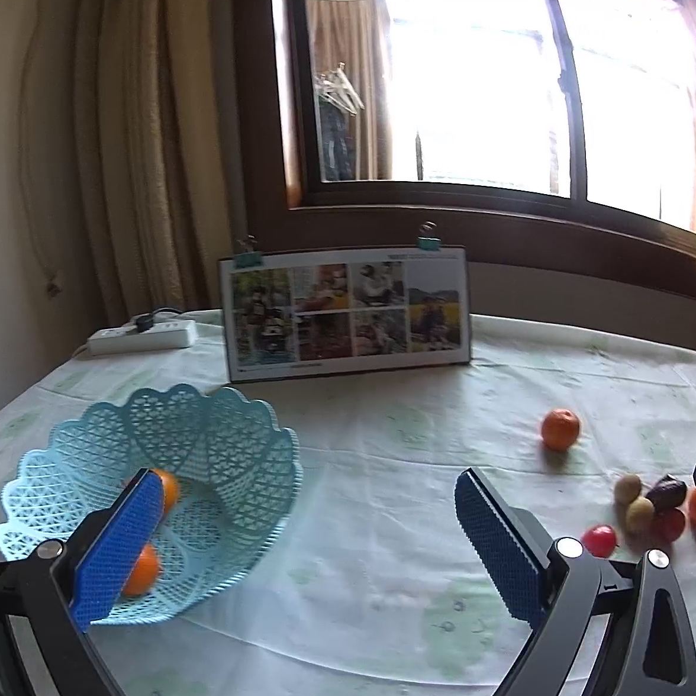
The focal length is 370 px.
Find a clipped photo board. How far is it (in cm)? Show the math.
Location: (325, 312)
Endpoints: (341, 250), (351, 371)
Size in pixels = √((351 - 341)² + (371 - 250)²) = 121 px
Actual size ≈ 14.0 cm
Distance = focal length × actual size / size in pixels = 370 × 14.0 / 121 = 42.8 cm
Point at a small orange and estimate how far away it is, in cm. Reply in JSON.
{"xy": [561, 425], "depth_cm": 25.7}
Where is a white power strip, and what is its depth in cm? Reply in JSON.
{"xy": [177, 334], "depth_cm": 52.0}
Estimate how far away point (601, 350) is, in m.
0.414
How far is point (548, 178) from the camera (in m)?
0.703
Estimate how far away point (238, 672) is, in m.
0.140
